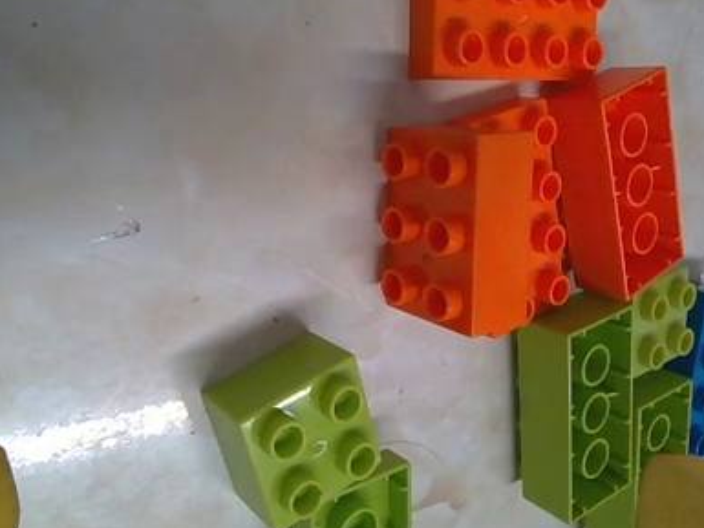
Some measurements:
(1) If you use the square green lego at <291, 417> as a reference, is the square lime green brick at <576, 349> on the left or the right in the photo?
[A] left [B] right
Solution: B
(2) Seen in the photo, is the orange brick at <500, 15> positioned left or right of the square green lego at <291, 417>?
[A] left [B] right
Solution: B
(3) On screen, must the orange brick at <500, 15> move down or up to reach the square lime green brick at <576, 349>?
[A] down [B] up
Solution: A
